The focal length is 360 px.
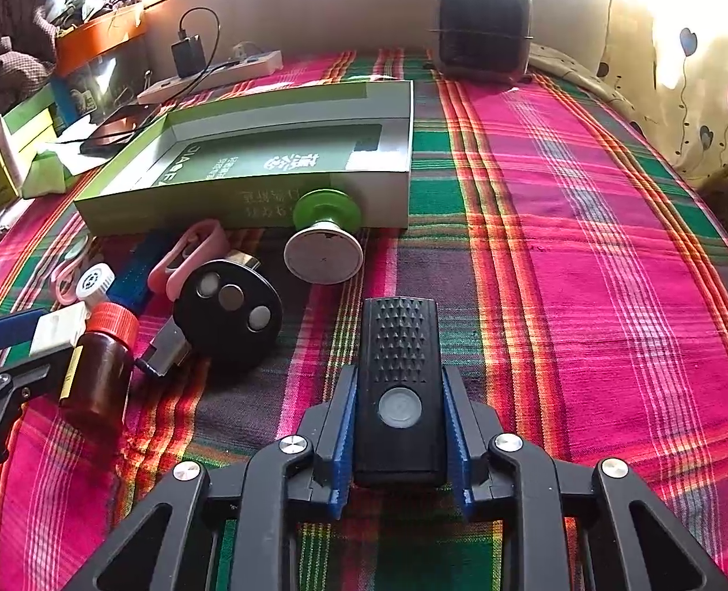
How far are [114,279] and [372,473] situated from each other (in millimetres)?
171

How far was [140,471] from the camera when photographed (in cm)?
11.1

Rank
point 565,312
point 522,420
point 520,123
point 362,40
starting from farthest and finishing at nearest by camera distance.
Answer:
point 362,40 → point 520,123 → point 565,312 → point 522,420

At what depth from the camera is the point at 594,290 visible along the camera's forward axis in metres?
0.146

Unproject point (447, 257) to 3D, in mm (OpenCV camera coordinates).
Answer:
(40, -19, 168)

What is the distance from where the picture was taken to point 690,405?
0.328 ft

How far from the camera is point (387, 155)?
23.2cm

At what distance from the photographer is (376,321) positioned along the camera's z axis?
121mm

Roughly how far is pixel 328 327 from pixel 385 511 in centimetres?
7.8

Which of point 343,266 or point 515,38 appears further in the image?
point 515,38

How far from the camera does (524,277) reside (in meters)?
0.156

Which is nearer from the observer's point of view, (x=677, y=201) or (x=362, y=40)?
(x=677, y=201)

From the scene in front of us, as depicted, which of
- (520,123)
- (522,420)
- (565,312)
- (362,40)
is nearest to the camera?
(522,420)

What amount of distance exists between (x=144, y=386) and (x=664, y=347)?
0.240 metres

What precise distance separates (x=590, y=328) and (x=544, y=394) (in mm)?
42

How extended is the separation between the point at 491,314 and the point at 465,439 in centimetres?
7.9

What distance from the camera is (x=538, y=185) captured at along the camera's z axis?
0.203 meters

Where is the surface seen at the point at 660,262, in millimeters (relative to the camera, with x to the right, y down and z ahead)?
(170, -18, 152)

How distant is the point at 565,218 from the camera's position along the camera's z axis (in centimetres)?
18.1

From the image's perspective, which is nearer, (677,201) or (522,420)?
(522,420)

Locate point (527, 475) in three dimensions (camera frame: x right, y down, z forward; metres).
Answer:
(0.034, 0.039, 0.063)

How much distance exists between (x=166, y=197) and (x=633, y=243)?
278 mm

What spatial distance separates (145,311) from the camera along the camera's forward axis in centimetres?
16.5
